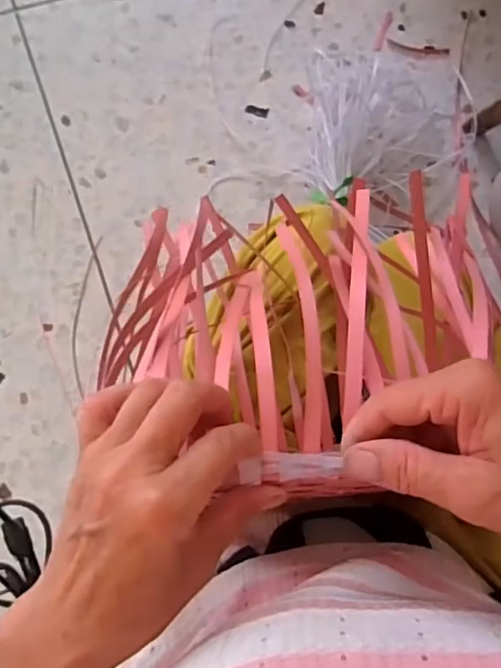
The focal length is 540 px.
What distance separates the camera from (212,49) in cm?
93.2

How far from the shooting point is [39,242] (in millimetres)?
891

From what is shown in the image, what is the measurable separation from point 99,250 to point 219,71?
1.191 ft

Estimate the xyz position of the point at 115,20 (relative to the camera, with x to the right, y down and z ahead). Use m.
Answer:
(-0.216, -0.525, 0.945)

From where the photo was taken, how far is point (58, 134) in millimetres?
921

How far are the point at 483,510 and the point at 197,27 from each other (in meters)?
0.95

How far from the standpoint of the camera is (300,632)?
0.23 meters

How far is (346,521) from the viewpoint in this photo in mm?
401

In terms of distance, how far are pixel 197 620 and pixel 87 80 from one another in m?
0.87

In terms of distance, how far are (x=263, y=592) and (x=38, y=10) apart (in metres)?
1.00

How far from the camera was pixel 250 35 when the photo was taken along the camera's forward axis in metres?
0.94

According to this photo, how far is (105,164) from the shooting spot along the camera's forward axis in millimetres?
915

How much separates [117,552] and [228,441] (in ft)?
0.21

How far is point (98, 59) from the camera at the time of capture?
36.99 inches

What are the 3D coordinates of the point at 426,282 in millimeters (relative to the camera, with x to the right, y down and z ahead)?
(140, -40, 409)

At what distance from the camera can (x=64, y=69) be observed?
94.0 cm

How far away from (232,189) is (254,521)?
0.62 metres

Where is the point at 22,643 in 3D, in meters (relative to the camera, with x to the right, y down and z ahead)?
(-0.095, 0.133, 0.246)
